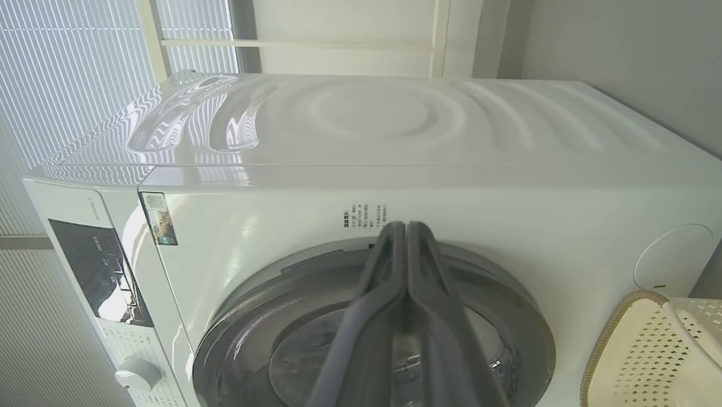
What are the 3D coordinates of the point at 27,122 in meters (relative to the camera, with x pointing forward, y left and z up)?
(1.145, 0.947, 0.229)

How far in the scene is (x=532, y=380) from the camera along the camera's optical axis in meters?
0.522

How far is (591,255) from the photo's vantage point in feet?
1.467

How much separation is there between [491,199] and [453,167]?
0.052 metres

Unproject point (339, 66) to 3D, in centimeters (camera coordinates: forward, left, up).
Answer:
(102.5, 5.8, 36.6)

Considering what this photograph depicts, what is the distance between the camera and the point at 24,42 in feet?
3.345

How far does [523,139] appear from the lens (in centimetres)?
46.1

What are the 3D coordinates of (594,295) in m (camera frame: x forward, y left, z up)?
(0.485, -0.295, -0.117)

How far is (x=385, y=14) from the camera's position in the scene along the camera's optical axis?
974 millimetres

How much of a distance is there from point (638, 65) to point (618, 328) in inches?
16.64

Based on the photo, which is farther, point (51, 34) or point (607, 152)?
point (51, 34)

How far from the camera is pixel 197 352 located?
487 millimetres

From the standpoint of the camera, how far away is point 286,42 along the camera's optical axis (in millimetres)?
957

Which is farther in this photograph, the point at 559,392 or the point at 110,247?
the point at 559,392

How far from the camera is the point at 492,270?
416 mm

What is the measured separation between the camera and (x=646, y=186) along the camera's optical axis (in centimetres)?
39.3

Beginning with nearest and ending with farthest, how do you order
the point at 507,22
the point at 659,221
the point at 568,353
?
the point at 659,221
the point at 568,353
the point at 507,22

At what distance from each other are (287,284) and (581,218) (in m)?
0.323

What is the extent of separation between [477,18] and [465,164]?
2.584 feet

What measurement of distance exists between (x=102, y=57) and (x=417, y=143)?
0.996 m

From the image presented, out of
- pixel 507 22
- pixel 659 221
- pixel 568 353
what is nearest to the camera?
pixel 659 221

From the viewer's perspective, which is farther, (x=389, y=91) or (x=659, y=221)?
(x=389, y=91)

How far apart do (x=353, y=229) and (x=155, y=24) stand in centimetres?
78.0
